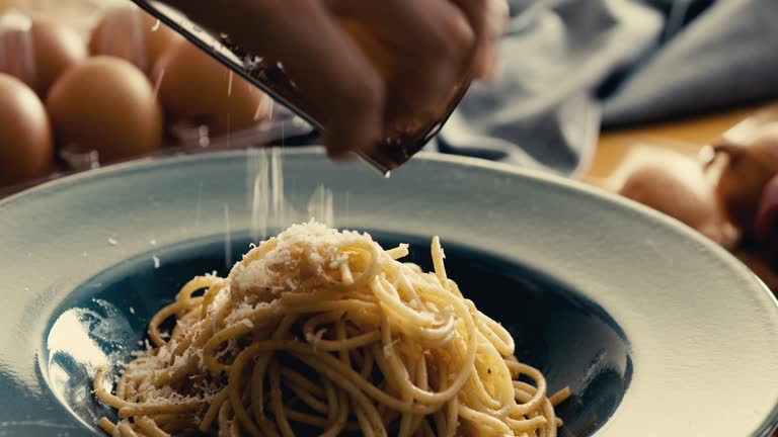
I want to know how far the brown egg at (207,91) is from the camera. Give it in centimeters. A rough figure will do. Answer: 64
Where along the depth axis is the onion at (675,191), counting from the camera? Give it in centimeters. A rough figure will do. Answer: 61
